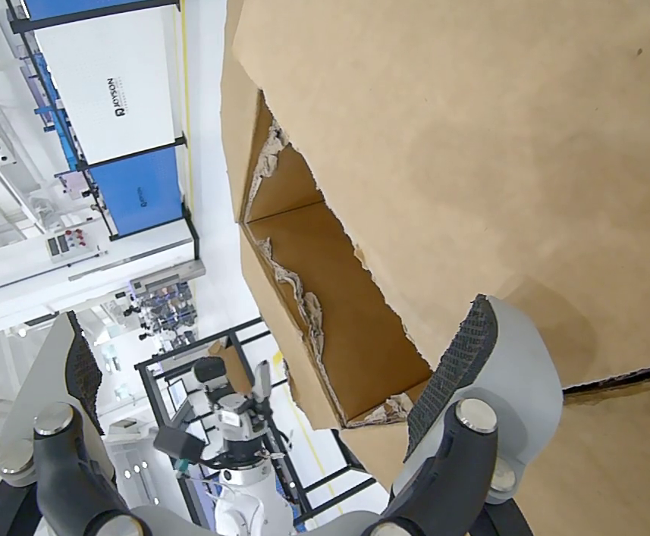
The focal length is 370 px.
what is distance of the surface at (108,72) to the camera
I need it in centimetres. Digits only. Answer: 274
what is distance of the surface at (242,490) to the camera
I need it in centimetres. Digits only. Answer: 45
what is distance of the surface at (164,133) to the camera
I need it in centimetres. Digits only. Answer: 355
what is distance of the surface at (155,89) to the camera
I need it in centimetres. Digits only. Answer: 310
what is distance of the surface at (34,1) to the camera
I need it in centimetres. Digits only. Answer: 207
